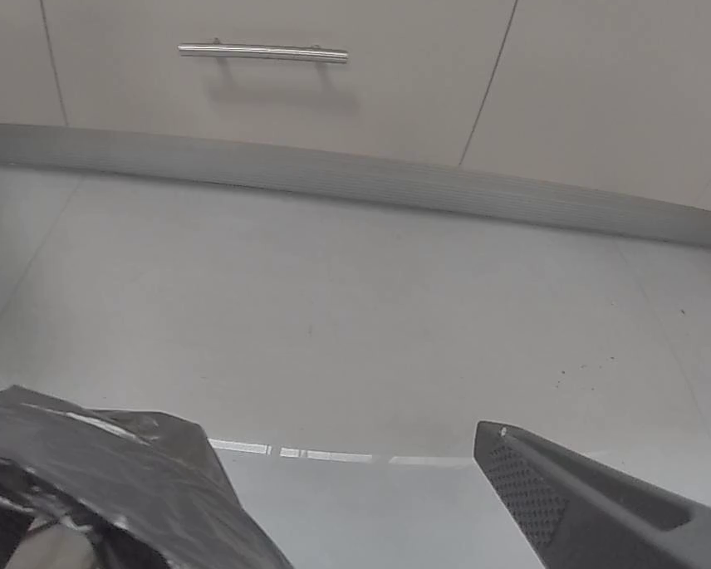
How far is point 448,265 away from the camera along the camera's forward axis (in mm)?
536

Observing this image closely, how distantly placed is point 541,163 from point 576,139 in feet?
0.16

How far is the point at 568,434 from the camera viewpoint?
419 mm

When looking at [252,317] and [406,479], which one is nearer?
[406,479]

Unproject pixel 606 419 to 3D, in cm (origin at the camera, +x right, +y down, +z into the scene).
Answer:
(26.9, 14.7, 43.7)

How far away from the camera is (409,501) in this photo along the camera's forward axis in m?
0.35

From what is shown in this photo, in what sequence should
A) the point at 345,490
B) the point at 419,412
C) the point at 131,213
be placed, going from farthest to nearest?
the point at 131,213 → the point at 419,412 → the point at 345,490

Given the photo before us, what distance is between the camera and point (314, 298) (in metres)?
0.46

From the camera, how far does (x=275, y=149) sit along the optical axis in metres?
0.50

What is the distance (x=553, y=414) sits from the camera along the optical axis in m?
0.43

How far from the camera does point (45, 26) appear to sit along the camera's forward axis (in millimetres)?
298

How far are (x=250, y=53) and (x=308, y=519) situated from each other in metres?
0.39

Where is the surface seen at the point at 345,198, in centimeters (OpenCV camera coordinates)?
(-1.1, -11.5, 57.6)

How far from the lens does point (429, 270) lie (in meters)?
0.52

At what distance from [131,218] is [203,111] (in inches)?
6.86

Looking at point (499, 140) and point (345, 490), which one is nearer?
point (345, 490)

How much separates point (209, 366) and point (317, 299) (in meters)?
0.14

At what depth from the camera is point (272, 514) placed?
1.041 ft

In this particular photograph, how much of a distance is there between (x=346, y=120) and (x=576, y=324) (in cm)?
36.5

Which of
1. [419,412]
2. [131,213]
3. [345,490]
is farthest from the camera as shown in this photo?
[131,213]

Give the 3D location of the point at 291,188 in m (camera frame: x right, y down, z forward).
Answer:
(-0.083, -0.126, 0.558)

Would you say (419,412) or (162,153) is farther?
(162,153)

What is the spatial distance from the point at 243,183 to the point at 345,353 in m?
0.27
